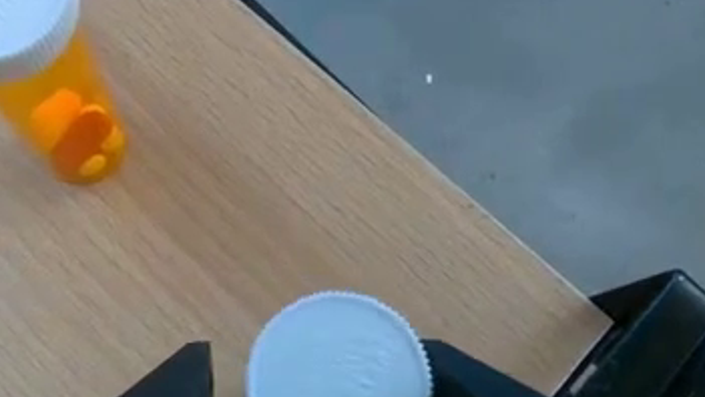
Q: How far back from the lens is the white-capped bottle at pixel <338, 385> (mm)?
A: I'd say 89 mm.
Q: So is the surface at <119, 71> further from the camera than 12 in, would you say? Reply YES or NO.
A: NO
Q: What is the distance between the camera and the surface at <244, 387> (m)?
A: The camera is 0.147 m from the surface at <244, 387>.
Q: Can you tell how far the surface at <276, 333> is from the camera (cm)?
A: Looks like 9.0 cm.
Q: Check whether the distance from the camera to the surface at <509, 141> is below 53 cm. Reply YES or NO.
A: NO
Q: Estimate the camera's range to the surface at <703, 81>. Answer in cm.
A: The surface at <703, 81> sits about 143.1 cm away.
